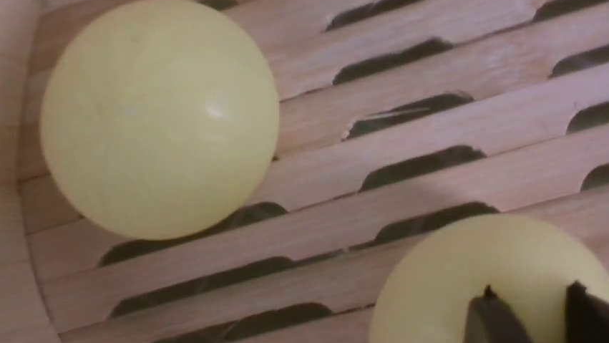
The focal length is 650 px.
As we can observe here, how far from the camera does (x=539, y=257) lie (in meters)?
0.13

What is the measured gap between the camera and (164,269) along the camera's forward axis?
17.0cm

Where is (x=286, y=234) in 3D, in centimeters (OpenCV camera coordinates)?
(-0.5, 1.6, 16.7)

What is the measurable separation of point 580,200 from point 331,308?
0.213 ft

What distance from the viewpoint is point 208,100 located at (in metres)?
0.14

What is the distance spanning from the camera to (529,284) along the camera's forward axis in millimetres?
123

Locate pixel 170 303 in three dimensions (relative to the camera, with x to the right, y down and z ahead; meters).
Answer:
(-0.036, 0.035, 0.170)

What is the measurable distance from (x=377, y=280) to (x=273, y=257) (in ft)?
0.09

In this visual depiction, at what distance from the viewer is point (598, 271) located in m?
0.13

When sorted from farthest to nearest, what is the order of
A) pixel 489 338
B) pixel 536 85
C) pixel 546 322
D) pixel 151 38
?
pixel 536 85 > pixel 151 38 > pixel 546 322 > pixel 489 338

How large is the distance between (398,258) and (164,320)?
0.209 ft

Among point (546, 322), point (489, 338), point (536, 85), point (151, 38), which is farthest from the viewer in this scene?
point (536, 85)

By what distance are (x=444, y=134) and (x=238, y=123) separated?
0.05m

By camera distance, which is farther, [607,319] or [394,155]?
[394,155]

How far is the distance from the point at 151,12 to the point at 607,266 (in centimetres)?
12.0

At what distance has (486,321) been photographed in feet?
0.33

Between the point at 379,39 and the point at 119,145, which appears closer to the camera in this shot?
the point at 119,145

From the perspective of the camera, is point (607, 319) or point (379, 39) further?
point (379, 39)

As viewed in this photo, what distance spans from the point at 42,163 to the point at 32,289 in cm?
3.4

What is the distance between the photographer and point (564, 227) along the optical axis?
156 mm

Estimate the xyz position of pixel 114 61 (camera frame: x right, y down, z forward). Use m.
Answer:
(-0.042, -0.024, 0.141)

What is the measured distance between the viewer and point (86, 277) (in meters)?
0.17

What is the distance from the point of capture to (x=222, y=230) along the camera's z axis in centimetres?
17.1
